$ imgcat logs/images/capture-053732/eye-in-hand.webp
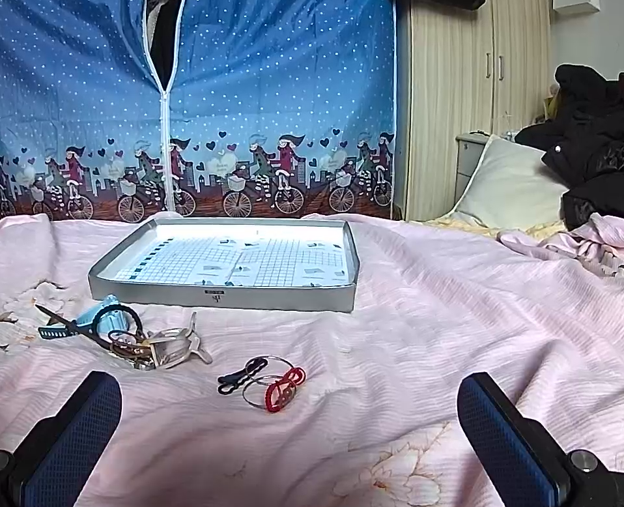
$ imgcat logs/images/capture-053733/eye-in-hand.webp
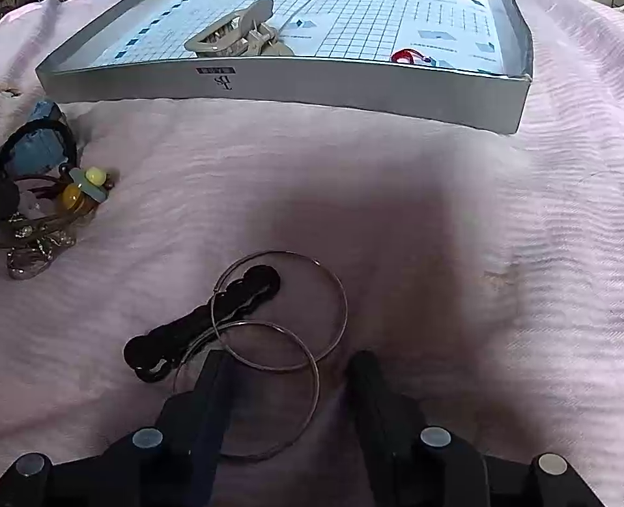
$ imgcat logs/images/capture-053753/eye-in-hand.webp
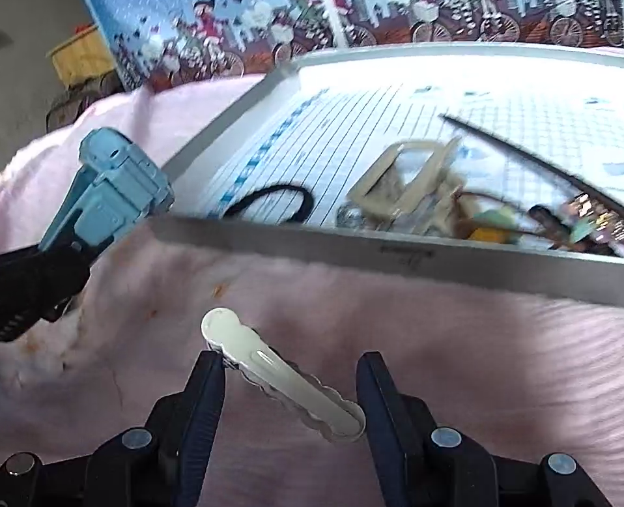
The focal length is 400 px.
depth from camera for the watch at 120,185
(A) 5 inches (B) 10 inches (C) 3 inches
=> A
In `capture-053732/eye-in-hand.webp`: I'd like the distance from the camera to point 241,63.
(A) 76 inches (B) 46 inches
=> B
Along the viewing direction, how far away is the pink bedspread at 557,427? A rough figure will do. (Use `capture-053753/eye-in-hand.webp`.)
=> 4 inches
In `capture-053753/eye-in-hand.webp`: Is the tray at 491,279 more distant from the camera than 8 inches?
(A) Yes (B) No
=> B
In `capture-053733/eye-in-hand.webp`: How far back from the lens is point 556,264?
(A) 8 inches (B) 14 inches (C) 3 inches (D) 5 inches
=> D
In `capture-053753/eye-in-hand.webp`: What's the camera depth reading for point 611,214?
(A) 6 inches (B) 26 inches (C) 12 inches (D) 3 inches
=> A
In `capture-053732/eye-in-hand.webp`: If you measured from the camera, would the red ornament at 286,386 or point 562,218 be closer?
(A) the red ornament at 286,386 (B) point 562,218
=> A
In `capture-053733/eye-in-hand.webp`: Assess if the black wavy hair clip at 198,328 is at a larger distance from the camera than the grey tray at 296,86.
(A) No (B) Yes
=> A
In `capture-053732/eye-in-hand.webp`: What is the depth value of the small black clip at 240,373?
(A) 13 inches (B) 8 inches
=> A
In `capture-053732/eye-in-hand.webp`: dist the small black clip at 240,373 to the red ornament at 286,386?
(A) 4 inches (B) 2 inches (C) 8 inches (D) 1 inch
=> B
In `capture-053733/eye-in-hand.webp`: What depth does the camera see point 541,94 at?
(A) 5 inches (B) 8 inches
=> B
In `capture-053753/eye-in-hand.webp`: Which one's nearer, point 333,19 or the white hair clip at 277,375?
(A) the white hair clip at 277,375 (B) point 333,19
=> A
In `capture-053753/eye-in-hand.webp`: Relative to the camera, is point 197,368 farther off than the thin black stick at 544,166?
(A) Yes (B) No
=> B
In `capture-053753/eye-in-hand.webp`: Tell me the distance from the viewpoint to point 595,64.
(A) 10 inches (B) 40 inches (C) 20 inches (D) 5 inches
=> A
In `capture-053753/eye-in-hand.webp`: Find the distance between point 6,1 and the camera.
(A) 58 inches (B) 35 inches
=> A
